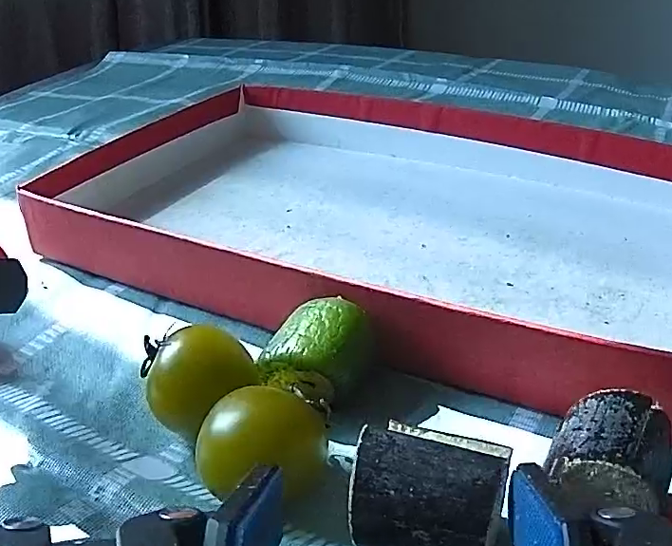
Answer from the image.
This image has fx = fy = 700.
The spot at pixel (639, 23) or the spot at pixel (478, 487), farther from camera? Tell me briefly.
The spot at pixel (639, 23) is further.
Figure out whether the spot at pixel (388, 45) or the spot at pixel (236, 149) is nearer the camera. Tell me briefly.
Should be the spot at pixel (236, 149).
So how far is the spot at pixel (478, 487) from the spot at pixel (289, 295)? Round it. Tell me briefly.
Looks like 0.11 m.
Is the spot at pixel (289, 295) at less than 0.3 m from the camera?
yep
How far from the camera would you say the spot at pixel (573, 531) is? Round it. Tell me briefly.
About 0.09 m from the camera.
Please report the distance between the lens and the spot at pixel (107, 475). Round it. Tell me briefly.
I'd estimate 0.19 m.
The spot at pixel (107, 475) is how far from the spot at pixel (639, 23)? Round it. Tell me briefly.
Roughly 1.16 m.
